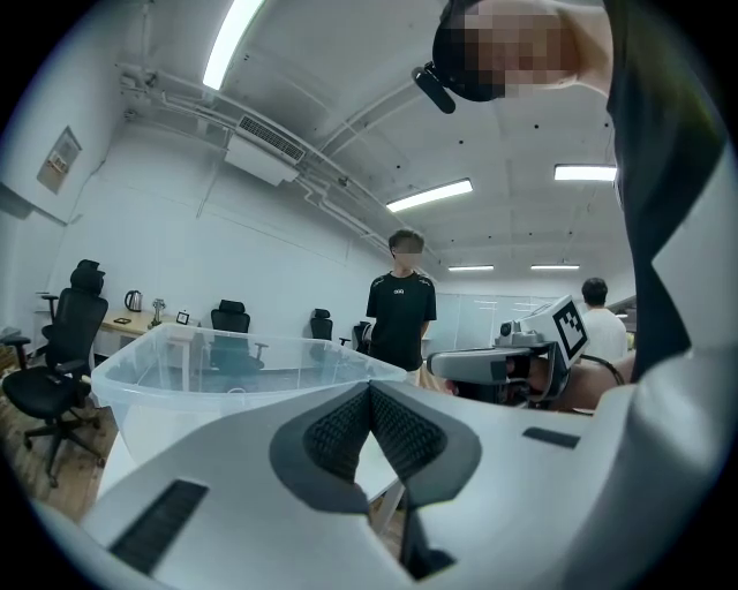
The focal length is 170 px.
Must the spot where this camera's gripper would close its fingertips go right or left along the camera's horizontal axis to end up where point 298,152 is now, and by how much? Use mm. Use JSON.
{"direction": "left", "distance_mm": 862}

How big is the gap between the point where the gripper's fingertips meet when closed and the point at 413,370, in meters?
1.154

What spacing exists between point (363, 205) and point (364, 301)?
6.572 ft

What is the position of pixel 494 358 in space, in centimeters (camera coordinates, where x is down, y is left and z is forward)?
(5.7, -11.1, 13.1)

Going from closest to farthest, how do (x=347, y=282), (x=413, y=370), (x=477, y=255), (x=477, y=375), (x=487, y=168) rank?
(x=477, y=375) → (x=413, y=370) → (x=487, y=168) → (x=347, y=282) → (x=477, y=255)

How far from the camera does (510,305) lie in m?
4.177

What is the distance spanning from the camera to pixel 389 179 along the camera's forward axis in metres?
2.790

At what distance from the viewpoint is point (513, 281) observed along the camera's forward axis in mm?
4266

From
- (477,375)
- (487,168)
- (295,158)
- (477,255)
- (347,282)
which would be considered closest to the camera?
(477,375)

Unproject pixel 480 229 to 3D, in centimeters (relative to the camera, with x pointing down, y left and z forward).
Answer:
(-164.1, -277.2, 377.5)

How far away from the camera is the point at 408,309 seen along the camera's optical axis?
1127mm

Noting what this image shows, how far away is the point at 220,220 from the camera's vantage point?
1.798 m

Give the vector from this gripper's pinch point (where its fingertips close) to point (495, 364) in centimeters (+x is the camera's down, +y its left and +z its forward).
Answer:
(0.8, -10.4, 1.9)

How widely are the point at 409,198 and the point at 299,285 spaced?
2118 mm

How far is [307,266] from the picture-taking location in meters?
2.834

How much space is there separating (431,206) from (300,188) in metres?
2.632

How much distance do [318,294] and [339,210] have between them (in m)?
1.460

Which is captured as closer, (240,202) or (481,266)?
(240,202)

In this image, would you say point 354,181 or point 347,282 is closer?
point 354,181

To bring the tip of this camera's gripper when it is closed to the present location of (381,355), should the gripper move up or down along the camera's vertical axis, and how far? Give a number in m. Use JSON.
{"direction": "down", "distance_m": 0.363}

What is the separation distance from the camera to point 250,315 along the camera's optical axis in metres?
2.175

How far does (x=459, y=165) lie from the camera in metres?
2.194

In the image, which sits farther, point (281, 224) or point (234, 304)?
point (281, 224)

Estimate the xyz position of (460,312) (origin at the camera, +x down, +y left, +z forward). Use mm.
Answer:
(553, -2879, 5108)

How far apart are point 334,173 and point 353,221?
2.797 ft

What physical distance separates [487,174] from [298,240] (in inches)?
131.24

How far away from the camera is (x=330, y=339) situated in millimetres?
2940
